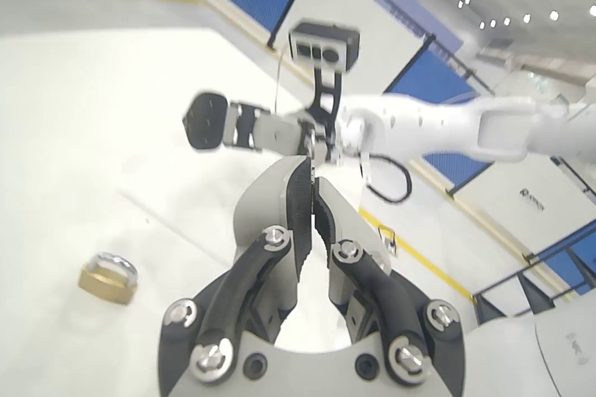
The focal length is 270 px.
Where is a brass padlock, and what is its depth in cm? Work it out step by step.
Location: (109, 277)
Edges: (82, 268), (137, 286)
Size in pixels = √((137 − 82)² + (286 − 268)²) = 58 px
True size ≈ 4.4 cm
Depth = focal length × true size / size in pixels = 270 × 4.4 / 58 = 20.5 cm
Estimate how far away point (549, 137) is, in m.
0.358
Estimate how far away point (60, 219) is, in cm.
24.3
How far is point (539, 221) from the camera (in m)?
3.696
